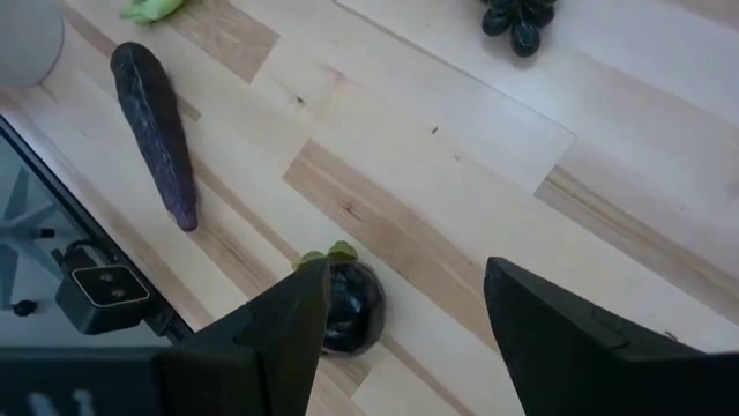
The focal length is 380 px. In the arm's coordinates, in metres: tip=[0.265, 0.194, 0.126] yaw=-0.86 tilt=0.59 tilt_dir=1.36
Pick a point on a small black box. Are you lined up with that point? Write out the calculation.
Small black box: at (104, 298)
Where the gripper would land: (474, 259)
Error right in the picture ≈ -0.256 m
Error up in the picture ≈ -0.033 m
Picture right, in the arm's axes = (cos(yaw), sin(yaw)) = (cos(-0.86), sin(-0.86)) = (0.652, -0.758)
Picture up, in the arm's axes = (-sin(yaw), cos(yaw)) = (0.758, 0.652)
Move = error right × picture right + error up × picture up = -0.256 × (0.652, -0.758) + (-0.033) × (0.758, 0.652) = (-0.192, 0.173) m
Goal = tip + move = (0.265, 0.194) + (-0.192, 0.173) = (0.073, 0.367) m
Distance to move = √((-0.192)² + 0.173²) = 0.258 m
Lined up (within 0.02 m)? 0.258 ≥ 0.02, so no
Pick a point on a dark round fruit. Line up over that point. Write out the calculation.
Dark round fruit: at (497, 21)
Where the gripper would land: (474, 259)
Error right in the picture ≈ 0.019 m
Error up in the picture ≈ 0.140 m
Picture right, in the arm's axes = (cos(yaw), sin(yaw)) = (cos(-0.86), sin(-0.86)) = (0.652, -0.758)
Picture up, in the arm's axes = (-sin(yaw), cos(yaw)) = (0.758, 0.652)
Move = error right × picture right + error up × picture up = 0.019 × (0.652, -0.758) + 0.140 × (0.758, 0.652) = (0.119, 0.077) m
Goal = tip + move = (0.265, 0.194) + (0.119, 0.077) = (0.384, 0.271) m
Distance to move = √(0.119² + 0.077²) = 0.142 m
Lined up to begin with (within 0.02 m)? 0.142 ≥ 0.02, so no
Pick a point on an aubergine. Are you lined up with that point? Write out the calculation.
Aubergine: at (147, 98)
Where the gripper would land: (474, 259)
Error right in the picture ≈ -0.245 m
Error up in the picture ≈ 0.123 m
Picture right, in the arm's axes = (cos(yaw), sin(yaw)) = (cos(-0.86), sin(-0.86)) = (0.652, -0.758)
Picture up, in the arm's axes = (-sin(yaw), cos(yaw)) = (0.758, 0.652)
Move = error right × picture right + error up × picture up = -0.245 × (0.652, -0.758) + 0.123 × (0.758, 0.652) = (-0.067, 0.266) m
Goal = tip + move = (0.265, 0.194) + (-0.067, 0.266) = (0.198, 0.460) m
Distance to move = √((-0.067)² + 0.266²) = 0.274 m
Lined up (within 0.02 m)? 0.274 ≥ 0.02, so no
